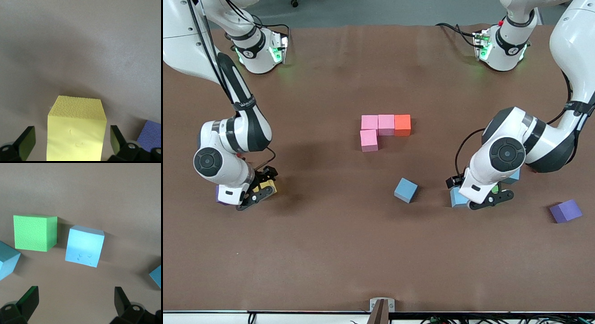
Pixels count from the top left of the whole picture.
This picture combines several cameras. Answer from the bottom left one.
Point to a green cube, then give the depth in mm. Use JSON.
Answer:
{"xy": [35, 233], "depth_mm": 230}

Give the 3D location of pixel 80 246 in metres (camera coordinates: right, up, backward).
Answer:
(-0.001, -0.006, -0.228)

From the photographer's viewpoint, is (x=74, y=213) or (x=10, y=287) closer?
(x=74, y=213)

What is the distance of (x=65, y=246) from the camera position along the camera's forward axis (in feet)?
0.97

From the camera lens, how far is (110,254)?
0.29 m

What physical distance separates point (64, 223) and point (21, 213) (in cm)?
9.7

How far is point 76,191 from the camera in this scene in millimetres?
262

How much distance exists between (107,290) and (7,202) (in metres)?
0.30

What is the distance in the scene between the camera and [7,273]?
306mm

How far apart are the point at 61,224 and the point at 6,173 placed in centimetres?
15.1

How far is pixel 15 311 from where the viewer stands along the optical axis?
10.1cm

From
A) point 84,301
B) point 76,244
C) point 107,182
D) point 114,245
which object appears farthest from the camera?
point 84,301

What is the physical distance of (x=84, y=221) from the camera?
0.905 feet

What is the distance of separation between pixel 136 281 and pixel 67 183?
0.26m

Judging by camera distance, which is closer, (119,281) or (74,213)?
(74,213)

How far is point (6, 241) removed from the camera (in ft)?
1.02

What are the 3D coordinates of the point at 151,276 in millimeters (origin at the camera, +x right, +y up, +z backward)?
(155, -72, -275)

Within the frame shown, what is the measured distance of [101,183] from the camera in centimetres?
25.3
